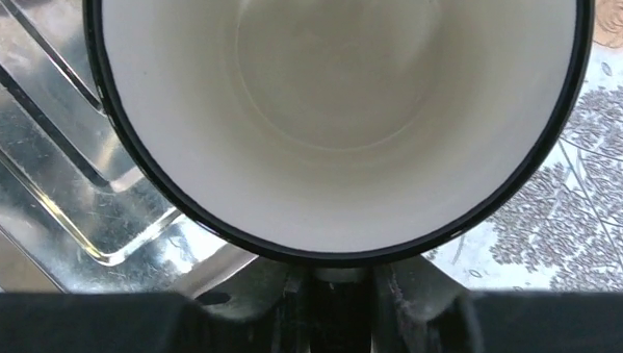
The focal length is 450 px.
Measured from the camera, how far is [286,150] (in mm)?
105

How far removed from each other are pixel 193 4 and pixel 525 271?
0.574 ft

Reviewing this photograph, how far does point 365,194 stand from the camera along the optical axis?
9.2 cm

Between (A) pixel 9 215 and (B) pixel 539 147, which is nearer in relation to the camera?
(B) pixel 539 147

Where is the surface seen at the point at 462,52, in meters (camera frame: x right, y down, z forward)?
(0.033, -0.027, 0.096)

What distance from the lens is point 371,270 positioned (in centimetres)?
9.3

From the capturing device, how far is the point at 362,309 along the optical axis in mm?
98

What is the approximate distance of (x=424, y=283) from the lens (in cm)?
8.1

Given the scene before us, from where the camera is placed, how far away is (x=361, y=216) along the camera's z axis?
0.088 meters

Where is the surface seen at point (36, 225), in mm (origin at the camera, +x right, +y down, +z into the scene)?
(-114, 20, 195)

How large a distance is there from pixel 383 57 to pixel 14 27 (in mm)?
151

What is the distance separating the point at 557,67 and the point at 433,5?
0.114 feet

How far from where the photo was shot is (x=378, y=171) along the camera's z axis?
98mm

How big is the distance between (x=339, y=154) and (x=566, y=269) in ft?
0.478

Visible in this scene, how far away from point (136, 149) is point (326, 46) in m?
0.051

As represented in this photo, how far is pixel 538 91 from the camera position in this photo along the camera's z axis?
0.257ft

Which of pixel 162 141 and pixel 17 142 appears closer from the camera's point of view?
pixel 162 141

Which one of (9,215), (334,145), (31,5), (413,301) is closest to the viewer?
(413,301)

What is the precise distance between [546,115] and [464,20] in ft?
0.099

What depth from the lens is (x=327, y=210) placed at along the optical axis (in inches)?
3.52

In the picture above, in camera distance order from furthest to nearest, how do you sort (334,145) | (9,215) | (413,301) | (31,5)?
1. (9,215)
2. (31,5)
3. (334,145)
4. (413,301)

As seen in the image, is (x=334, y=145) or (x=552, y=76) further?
(x=334, y=145)

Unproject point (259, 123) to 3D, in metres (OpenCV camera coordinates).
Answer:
(-0.012, -0.013, 0.107)
